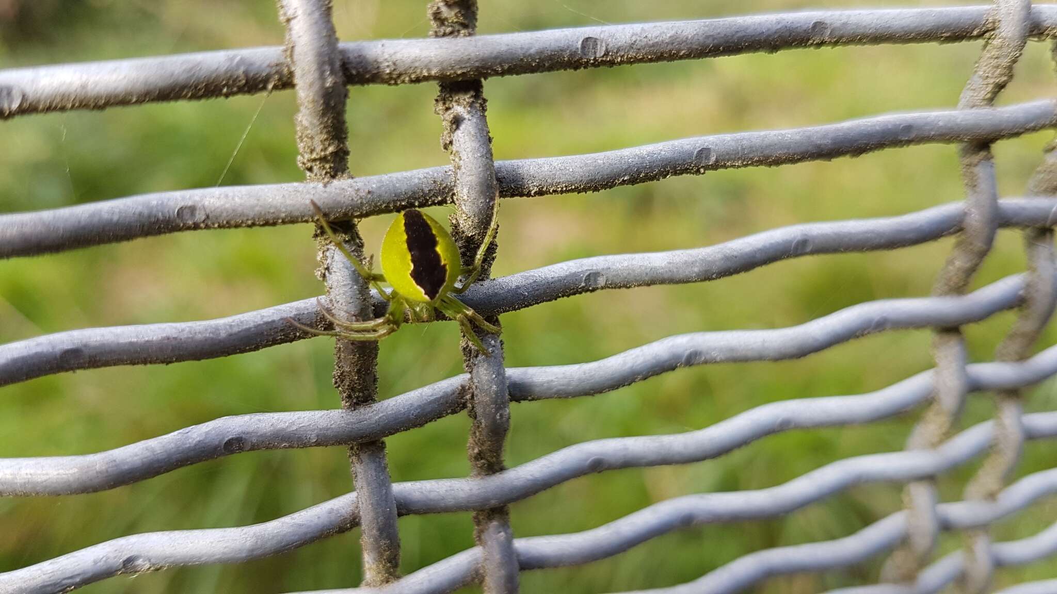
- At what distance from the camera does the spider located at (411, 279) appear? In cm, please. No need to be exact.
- 6 cm.
